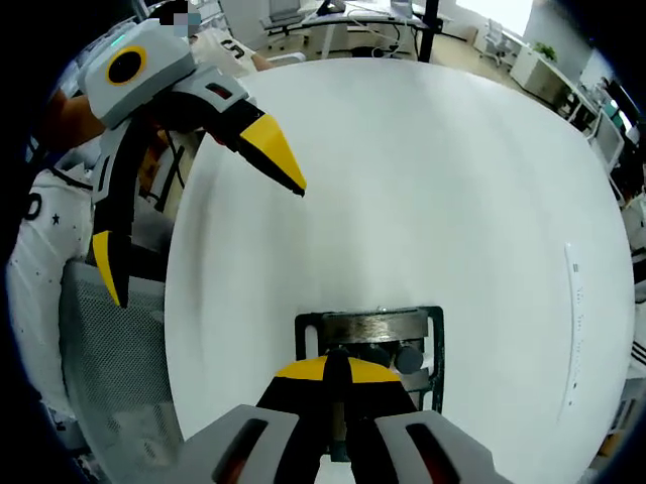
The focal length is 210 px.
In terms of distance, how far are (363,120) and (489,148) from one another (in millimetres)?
198

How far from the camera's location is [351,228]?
0.707 ft

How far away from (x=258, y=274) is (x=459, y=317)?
0.209 m

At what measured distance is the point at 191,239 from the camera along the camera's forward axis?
0.760 feet

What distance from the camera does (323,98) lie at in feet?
0.919

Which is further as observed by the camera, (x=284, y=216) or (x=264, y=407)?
(x=284, y=216)

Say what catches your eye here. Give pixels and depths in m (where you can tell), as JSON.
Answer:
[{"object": "clamped vials", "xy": [339, 370]}, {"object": "grey stopper", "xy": [410, 359], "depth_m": 0.120}]

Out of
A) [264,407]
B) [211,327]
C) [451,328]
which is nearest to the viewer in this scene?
[264,407]

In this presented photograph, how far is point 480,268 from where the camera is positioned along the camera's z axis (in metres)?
0.192

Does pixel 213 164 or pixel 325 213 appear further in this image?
pixel 213 164

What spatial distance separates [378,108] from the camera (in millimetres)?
264

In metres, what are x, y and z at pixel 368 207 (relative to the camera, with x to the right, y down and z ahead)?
(0.039, -0.051, 0.220)

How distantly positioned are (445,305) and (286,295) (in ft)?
0.517

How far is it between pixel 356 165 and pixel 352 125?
3.00 inches

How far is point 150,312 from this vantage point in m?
0.207

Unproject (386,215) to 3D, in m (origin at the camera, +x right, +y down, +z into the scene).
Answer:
(0.056, -0.042, 0.216)

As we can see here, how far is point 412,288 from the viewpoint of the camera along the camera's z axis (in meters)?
0.194

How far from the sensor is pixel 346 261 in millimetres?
207
